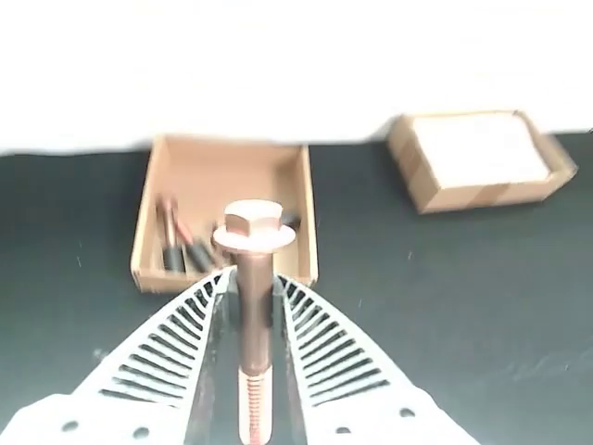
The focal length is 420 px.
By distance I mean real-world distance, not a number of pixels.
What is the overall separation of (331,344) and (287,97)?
0.468 meters

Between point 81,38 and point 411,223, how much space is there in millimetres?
420

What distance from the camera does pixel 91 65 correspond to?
46.4cm

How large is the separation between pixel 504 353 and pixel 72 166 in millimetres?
538

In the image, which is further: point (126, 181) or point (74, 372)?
point (126, 181)

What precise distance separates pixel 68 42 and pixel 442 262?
1.542 ft

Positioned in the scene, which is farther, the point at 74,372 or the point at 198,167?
the point at 198,167

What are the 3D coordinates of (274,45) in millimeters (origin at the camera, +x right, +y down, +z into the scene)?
(-26, -196, 473)

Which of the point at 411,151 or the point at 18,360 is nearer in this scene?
the point at 18,360

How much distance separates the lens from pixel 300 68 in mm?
499

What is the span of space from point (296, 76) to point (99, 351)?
36.5 centimetres

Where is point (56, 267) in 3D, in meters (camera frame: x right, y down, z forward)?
(-0.250, 0.049, 0.434)

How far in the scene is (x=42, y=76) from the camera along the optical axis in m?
0.465

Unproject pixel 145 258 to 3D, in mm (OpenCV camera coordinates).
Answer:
(-152, 38, 419)

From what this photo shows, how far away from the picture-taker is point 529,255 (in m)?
0.493

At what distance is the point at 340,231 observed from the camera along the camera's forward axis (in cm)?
49.4

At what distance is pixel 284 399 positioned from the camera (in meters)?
0.358

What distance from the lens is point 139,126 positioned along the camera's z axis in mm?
533

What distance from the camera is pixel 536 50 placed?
523 mm

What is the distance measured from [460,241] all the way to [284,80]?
286mm

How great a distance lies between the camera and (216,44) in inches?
18.26
